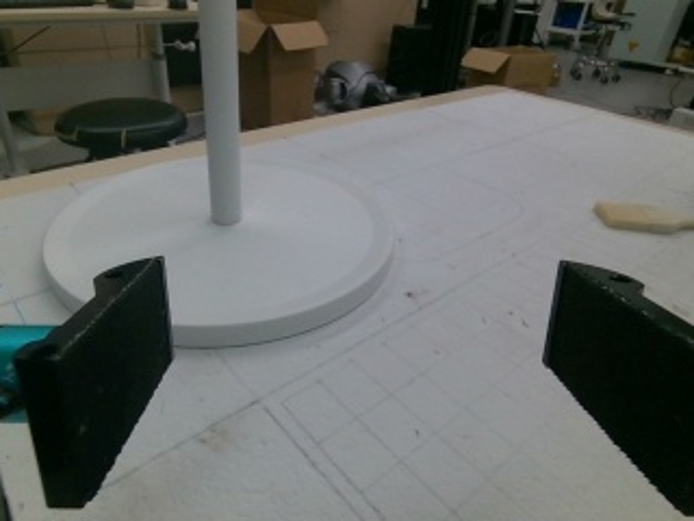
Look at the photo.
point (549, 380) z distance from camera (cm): 21
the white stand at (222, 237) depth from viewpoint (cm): 27
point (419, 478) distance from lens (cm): 16
